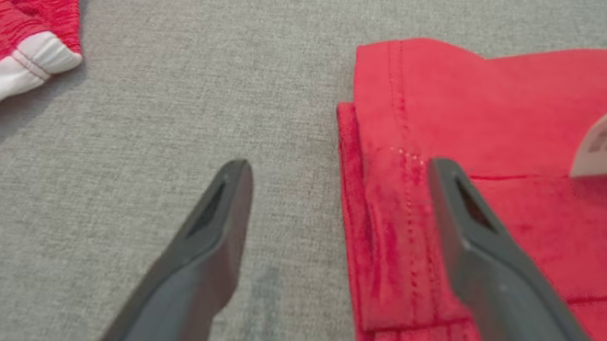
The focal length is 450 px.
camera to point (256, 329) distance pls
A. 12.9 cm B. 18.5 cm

A. 12.9 cm

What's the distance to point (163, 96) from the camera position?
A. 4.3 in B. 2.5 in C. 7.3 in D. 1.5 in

C. 7.3 in

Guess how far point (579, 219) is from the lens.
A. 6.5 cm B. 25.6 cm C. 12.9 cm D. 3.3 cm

C. 12.9 cm

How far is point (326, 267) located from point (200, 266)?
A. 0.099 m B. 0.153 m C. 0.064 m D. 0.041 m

C. 0.064 m

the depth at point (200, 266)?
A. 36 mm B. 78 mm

B. 78 mm

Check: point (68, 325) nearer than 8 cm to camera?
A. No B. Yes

A. No

